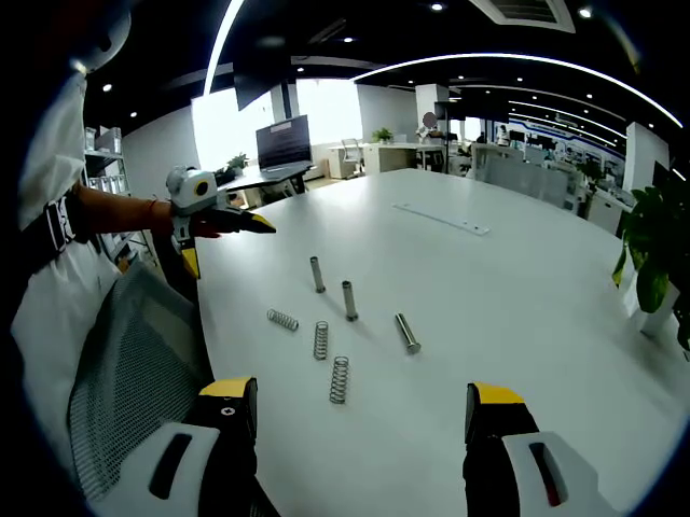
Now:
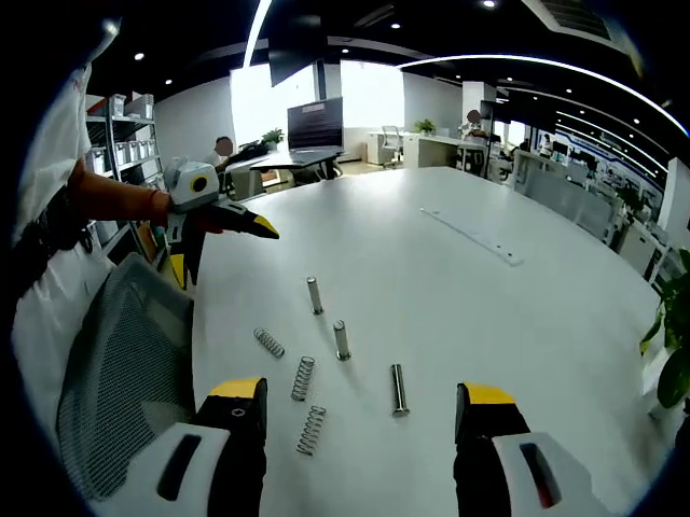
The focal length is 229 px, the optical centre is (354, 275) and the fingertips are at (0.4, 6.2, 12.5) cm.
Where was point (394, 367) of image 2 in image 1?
[397, 316]
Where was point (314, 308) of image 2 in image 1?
[316, 288]
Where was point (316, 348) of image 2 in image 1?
[326, 317]
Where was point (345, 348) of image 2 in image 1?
[353, 310]
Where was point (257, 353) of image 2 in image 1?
[271, 332]
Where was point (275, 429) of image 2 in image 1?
[304, 388]
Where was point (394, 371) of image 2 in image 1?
[397, 319]
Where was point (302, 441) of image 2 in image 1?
[333, 392]
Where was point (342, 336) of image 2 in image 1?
[349, 297]
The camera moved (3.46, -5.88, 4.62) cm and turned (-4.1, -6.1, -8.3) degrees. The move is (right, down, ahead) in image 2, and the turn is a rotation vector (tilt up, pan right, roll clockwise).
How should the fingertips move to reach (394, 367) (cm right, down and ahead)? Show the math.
In image 1: (397, 316)
Lens distortion: too large to triangulate
Estimated depth ≈ 23.6 cm
Right of the camera ≈ 4.4 cm
Down from the camera ≈ 10.1 cm
Offset = (right, down, depth) − fingertips = (4.4, 10.1, 23.6) − (0.4, 6.2, 12.5) = (4.0, 3.9, 11.1) cm
Between the fingers? no
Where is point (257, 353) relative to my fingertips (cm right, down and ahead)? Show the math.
In image 1: (271, 332)
Lens distortion: too large to triangulate
Estimated depth ≈ 26.0 cm
Right of the camera ≈ -12.4 cm
Down from the camera ≈ 9.9 cm
Offset = (right, down, depth) − fingertips = (-12.4, 9.9, 26.0) − (0.4, 6.2, 12.5) = (-12.8, 3.7, 13.5) cm
Between the fingers? no
